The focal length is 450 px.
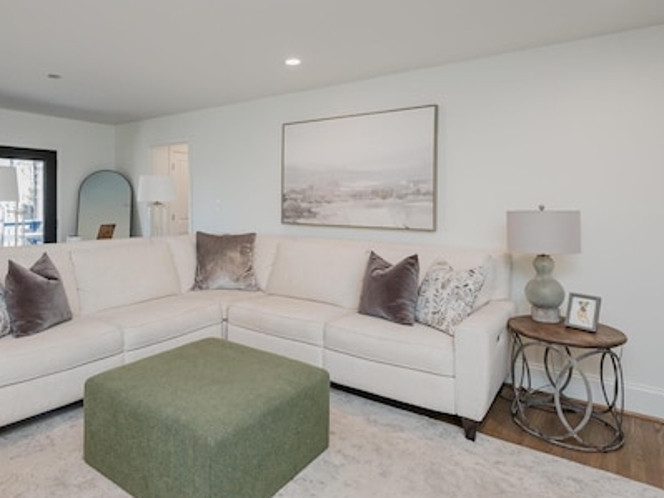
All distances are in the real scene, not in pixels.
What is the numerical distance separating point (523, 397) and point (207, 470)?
2.47 m

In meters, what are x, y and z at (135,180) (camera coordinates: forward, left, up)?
(5.94, 2.75, 0.95)

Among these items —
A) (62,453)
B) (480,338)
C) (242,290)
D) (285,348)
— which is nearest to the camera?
(62,453)

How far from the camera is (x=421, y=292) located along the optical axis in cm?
314

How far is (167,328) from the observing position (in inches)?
120

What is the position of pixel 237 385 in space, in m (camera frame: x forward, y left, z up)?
(2.11, 0.46, -0.64)

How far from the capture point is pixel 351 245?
3.82m

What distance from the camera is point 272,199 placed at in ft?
15.3

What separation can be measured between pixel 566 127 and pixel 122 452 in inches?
131

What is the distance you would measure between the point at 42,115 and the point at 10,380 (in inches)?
166

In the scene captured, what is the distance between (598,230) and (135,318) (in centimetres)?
313

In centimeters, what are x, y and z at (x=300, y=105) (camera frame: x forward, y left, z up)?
(442, 34, 141)

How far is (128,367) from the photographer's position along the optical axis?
7.33ft

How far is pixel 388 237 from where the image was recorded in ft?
13.3

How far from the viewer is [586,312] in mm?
2923

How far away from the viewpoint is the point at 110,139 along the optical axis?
6.03 metres

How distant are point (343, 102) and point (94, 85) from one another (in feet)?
7.66

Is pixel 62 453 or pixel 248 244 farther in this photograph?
pixel 248 244

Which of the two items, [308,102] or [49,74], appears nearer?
[49,74]

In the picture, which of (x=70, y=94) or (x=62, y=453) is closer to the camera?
(x=62, y=453)

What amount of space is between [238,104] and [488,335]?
138 inches

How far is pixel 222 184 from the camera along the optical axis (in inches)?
197

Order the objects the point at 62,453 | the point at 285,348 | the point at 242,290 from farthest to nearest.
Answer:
the point at 242,290, the point at 285,348, the point at 62,453
